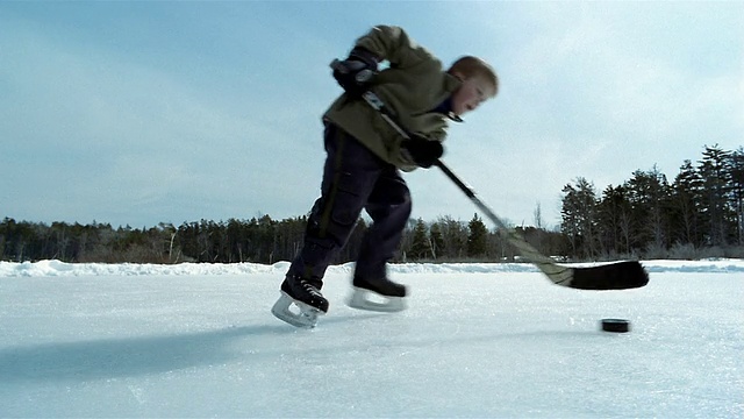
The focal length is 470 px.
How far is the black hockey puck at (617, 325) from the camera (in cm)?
143.0
